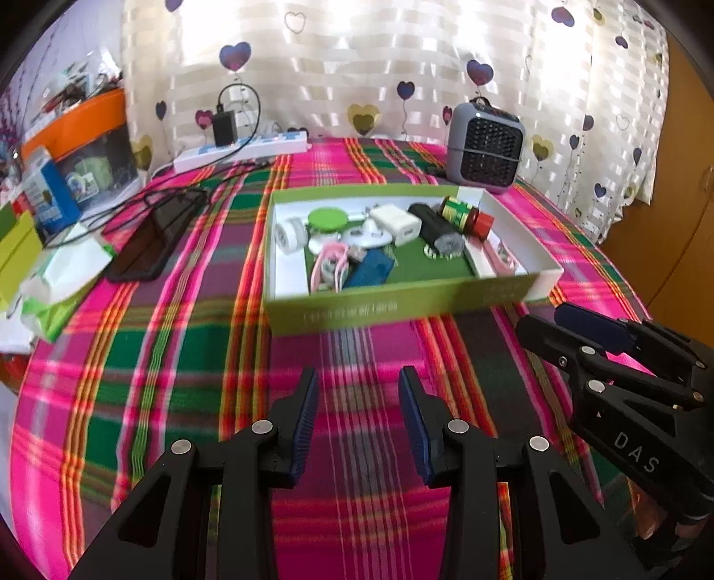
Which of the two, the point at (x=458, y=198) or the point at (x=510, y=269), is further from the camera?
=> point at (x=458, y=198)
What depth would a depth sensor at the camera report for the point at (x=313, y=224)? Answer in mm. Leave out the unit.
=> 206
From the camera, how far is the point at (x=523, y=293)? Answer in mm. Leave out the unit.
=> 196
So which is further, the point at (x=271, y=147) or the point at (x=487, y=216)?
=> point at (x=271, y=147)
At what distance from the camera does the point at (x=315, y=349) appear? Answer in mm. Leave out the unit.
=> 168
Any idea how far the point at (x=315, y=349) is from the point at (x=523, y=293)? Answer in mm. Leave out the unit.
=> 168
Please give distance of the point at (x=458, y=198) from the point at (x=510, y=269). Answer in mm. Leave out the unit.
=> 116
